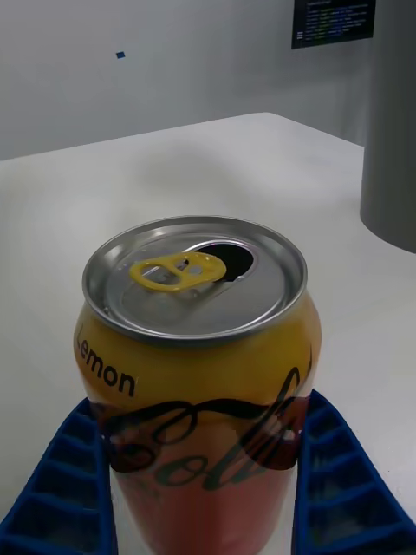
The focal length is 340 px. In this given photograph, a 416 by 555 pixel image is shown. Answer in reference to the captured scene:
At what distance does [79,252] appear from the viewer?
0.342 m

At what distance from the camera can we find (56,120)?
124.1 cm

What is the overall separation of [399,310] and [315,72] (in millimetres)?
1552

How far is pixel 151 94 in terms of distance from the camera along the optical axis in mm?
1294

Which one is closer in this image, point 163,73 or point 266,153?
point 266,153

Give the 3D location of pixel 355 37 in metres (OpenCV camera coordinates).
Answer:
(0.541, -0.869, 1.204)

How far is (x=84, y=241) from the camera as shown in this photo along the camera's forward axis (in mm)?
360

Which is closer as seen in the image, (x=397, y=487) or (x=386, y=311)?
(x=397, y=487)

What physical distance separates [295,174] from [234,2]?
3.736 feet

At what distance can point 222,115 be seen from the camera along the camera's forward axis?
4.666 feet

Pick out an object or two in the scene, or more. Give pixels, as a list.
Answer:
- can (199, 347)

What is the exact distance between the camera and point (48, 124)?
124.0cm

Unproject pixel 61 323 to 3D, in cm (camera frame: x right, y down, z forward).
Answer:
(-10.8, 3.3, 25.5)

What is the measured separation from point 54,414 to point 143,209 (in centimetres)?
27.7

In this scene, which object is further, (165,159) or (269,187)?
(165,159)

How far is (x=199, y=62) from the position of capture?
4.214 feet

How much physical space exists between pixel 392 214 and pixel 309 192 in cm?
13.3

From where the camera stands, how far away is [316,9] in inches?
44.35
